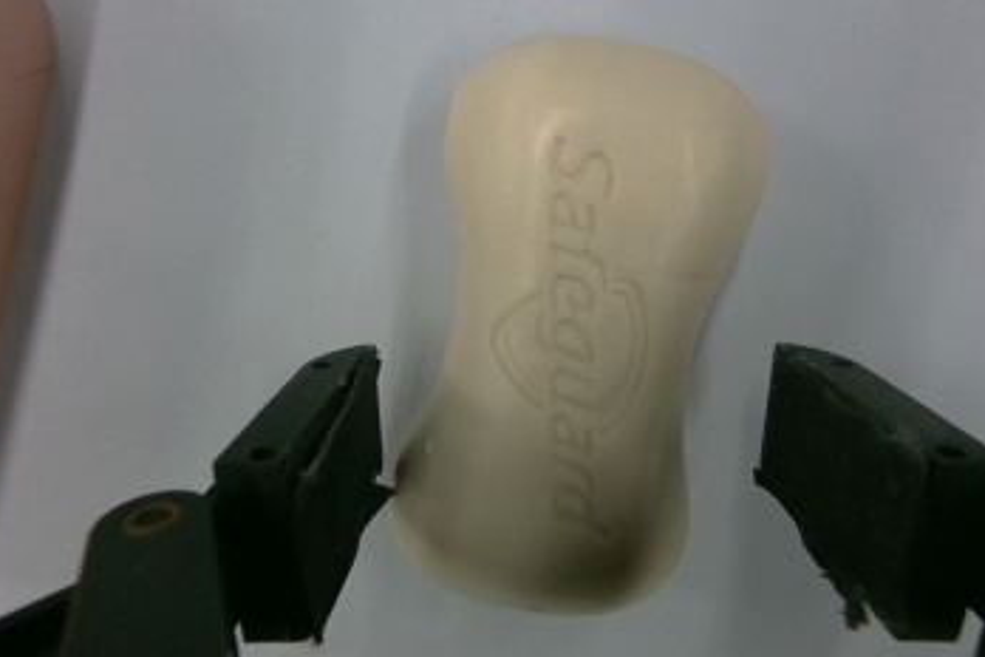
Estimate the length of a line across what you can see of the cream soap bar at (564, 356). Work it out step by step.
True size ≈ 9.2 cm
Edge pixels: (515, 605), (627, 44)
Size in pixels = √((627 - 515)² + (605 - 44)²) = 572 px
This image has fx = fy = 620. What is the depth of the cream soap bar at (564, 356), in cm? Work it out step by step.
Depth = focal length × true size / size in pixels = 620 × 9.2 / 572 = 10.0 cm
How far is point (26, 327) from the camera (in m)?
0.119
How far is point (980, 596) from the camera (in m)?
0.067
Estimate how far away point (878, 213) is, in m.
0.119
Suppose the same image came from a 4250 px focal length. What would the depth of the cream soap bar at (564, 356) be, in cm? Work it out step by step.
Depth = focal length × true size / size in pixels = 4250 × 9.2 / 572 = 68.4 cm
